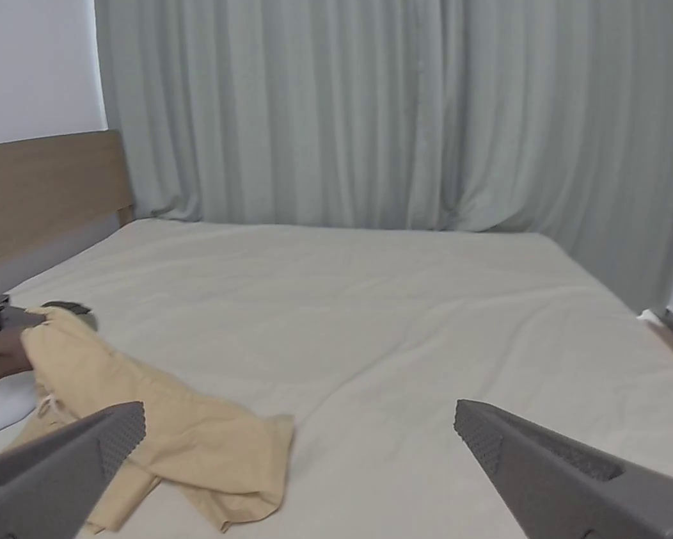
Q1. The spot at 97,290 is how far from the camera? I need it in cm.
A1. 85.5 centimetres from the camera.

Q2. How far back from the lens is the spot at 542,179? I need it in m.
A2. Roughly 1.238 metres from the viewpoint.

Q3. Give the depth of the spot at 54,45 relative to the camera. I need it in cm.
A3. Around 91.3 centimetres.

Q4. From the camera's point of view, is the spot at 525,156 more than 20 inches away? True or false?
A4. True

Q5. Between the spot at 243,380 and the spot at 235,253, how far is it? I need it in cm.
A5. Around 65.0 centimetres.

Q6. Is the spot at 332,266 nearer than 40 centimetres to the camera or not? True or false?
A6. False

